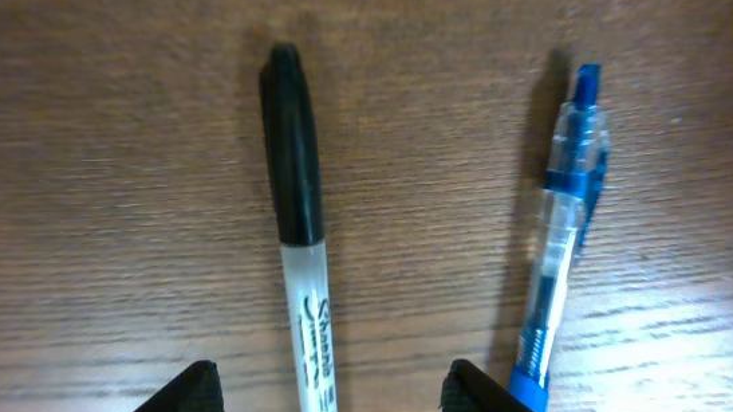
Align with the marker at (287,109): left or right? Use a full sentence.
The lateral correction needed for the marker at (287,109) is to the left.
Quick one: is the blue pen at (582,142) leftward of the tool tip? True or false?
false
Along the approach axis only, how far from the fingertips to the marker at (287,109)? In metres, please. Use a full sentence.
The fingertips would draw even with the marker at (287,109) after a forward move of 0.042 m.
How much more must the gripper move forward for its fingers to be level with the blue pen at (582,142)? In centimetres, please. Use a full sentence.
Along the tool axis, the blue pen at (582,142) sits beyond the tool tip by 4.2 cm.
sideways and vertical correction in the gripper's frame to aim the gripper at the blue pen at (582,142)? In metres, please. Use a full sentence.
Aligning the claw with the blue pen at (582,142) in the tool frame takes 0.065 m right and 0.042 m up.
